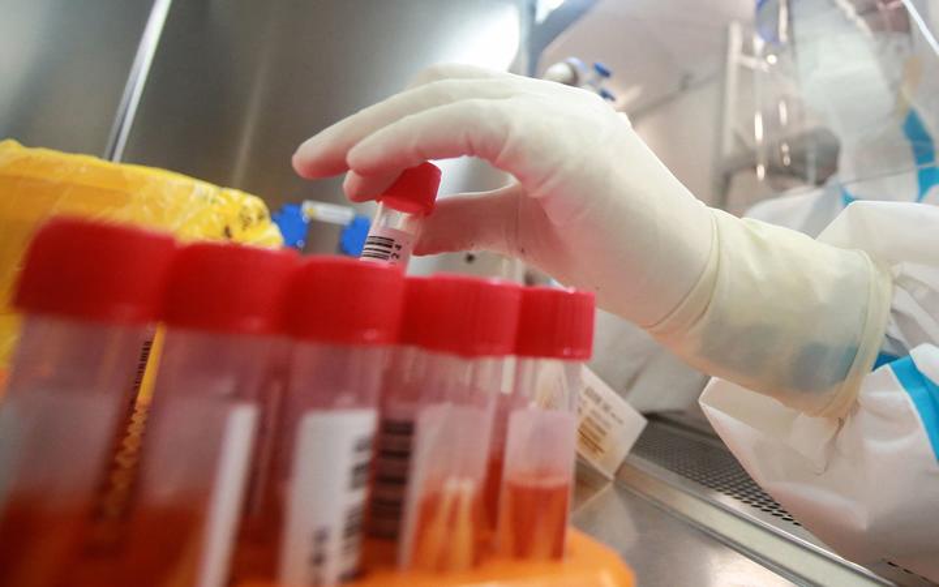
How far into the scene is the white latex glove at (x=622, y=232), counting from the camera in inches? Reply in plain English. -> Measured from the camera, the white latex glove at (x=622, y=232) is 7.5 in away.
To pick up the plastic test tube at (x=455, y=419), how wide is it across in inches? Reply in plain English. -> From the image, the width of the plastic test tube at (x=455, y=419) is estimated at 0.6 in.
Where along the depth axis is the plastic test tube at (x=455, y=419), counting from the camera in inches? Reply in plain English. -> From the viewpoint of this photo, the plastic test tube at (x=455, y=419) is 5.0 in away.
